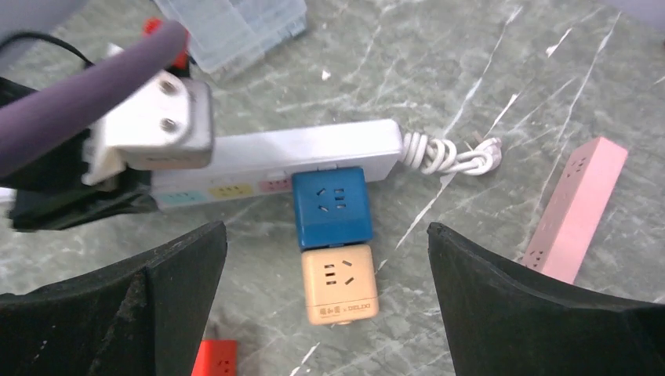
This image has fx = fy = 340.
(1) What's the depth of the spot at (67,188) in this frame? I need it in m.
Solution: 0.184 m
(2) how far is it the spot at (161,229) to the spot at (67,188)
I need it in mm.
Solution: 176 mm
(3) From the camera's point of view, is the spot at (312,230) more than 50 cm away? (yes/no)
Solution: no
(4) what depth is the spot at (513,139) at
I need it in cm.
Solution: 35.1 cm
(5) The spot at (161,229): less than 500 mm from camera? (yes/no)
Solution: yes
